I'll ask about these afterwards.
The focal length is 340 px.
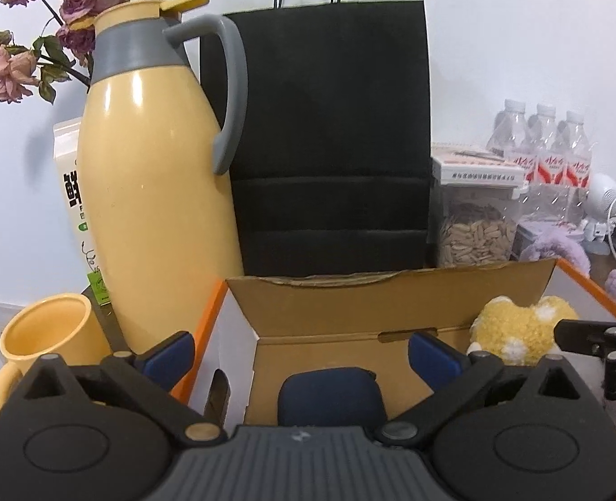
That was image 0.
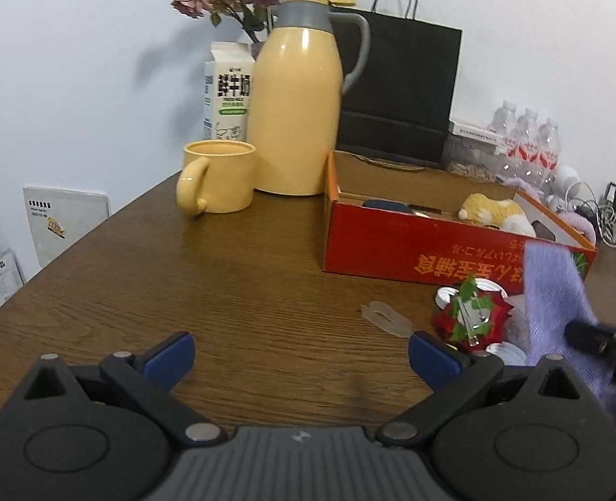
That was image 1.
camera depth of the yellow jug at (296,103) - 428 mm
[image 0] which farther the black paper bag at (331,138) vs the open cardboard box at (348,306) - the black paper bag
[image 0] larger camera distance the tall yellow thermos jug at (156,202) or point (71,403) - the tall yellow thermos jug at (156,202)
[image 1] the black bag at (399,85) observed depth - 535 mm
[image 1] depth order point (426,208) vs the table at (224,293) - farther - point (426,208)
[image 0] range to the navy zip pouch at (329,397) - 206 mm
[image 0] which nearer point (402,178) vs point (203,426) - point (203,426)
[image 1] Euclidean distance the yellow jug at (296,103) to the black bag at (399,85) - 230 mm
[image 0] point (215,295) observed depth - 247 mm
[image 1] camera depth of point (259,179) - 484 mm
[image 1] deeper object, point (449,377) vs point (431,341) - point (431,341)
